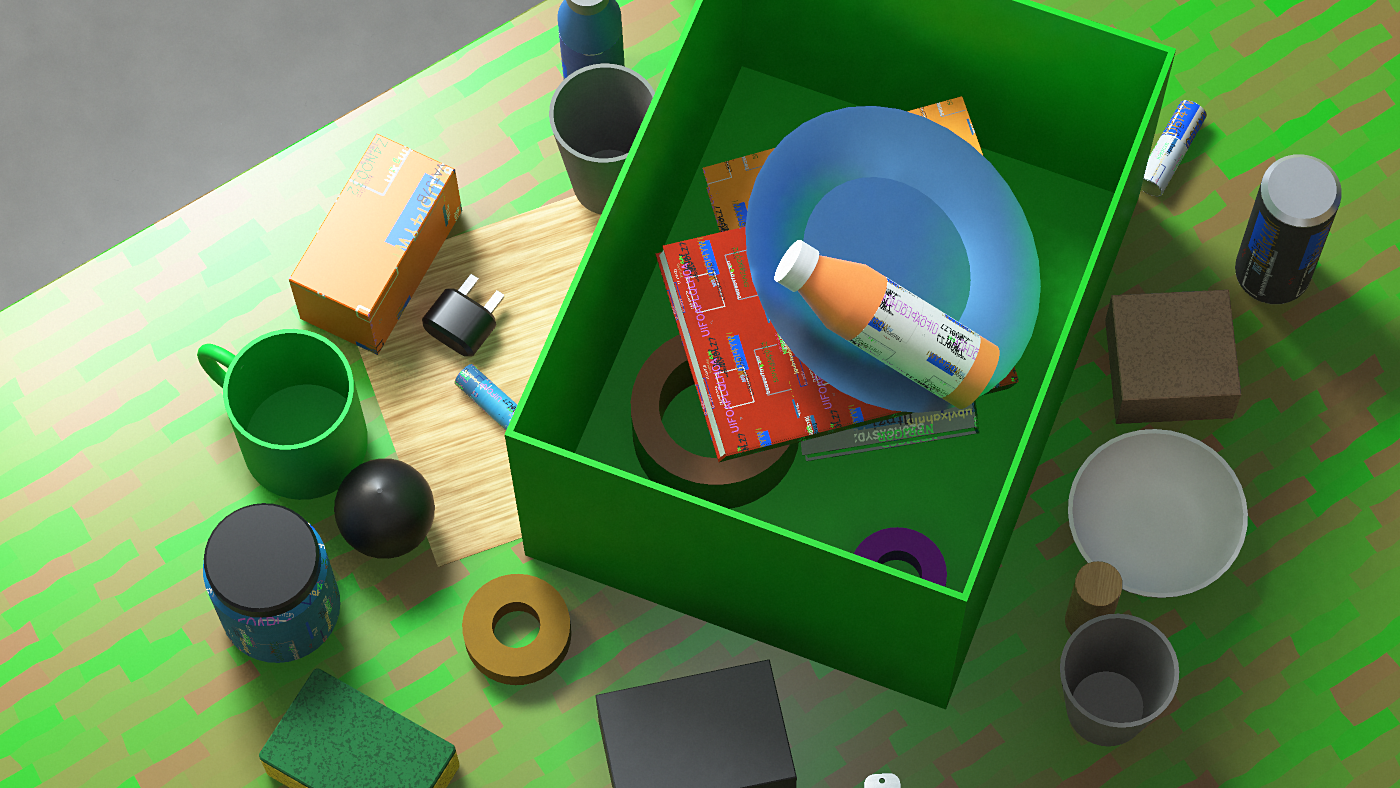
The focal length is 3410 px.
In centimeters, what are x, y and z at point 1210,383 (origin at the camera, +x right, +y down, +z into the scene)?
(34.2, -0.7, 228.4)

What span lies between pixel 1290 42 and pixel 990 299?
370 millimetres

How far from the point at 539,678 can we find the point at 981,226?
416mm

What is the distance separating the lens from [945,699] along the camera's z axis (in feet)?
7.304

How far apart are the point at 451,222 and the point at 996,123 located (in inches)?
15.13

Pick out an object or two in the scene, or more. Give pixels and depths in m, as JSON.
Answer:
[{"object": "can", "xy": [1287, 228], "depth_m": 2.239}, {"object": "ball", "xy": [384, 508], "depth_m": 2.233}]

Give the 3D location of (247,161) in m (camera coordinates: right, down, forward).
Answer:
(-0.440, -0.226, 3.310)

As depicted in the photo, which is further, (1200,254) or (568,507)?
(1200,254)

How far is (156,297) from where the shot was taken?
2364 millimetres

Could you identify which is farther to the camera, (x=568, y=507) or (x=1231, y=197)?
(x=1231, y=197)

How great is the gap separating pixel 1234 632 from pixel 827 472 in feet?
0.957

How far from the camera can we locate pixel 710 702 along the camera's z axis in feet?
7.155

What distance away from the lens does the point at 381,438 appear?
91.43 inches

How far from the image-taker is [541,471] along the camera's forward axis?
212.1cm

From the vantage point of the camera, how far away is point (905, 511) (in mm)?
2295

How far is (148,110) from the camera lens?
333.3 centimetres

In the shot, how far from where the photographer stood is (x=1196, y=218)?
93.66 inches
